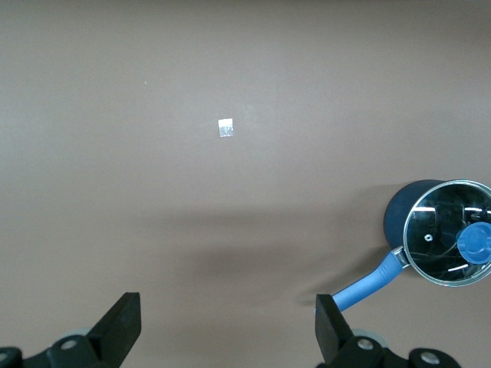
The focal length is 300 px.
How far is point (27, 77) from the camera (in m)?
0.52
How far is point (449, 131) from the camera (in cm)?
53.2
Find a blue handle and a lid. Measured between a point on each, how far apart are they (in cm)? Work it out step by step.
Blue handle: at (391, 267), depth ≈ 46.8 cm
Lid: at (453, 212), depth ≈ 47.3 cm
Difference in the image plane ≈ 13.4 cm
Depth difference = 47.3 - 46.8 = 0.5 cm
Total distance = √(difference in the image plane² + depth difference²) = √(13.4² + 0.5²) = 13.4 cm
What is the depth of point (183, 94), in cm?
52.1
